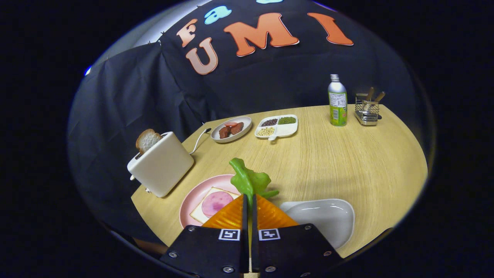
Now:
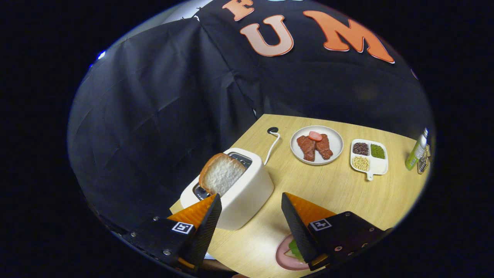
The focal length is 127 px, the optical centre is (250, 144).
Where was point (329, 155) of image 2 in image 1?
[238, 132]
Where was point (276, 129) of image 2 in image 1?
[210, 129]
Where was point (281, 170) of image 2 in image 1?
[203, 152]
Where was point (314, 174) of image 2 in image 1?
[225, 149]
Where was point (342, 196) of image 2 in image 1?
[245, 159]
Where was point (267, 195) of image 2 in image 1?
[187, 166]
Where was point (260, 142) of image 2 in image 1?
[196, 140]
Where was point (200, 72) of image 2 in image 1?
[158, 94]
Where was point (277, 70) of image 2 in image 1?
[212, 84]
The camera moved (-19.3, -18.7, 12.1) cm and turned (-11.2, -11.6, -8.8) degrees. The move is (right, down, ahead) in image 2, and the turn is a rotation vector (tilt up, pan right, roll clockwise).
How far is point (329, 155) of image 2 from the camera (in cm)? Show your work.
Same point in image 1: (238, 132)
Lens distortion: too large to triangulate
Depth ≈ 35.6 cm
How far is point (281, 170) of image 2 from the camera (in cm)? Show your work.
Same point in image 1: (203, 152)
Lens distortion: too large to triangulate
Depth ≈ 40.8 cm
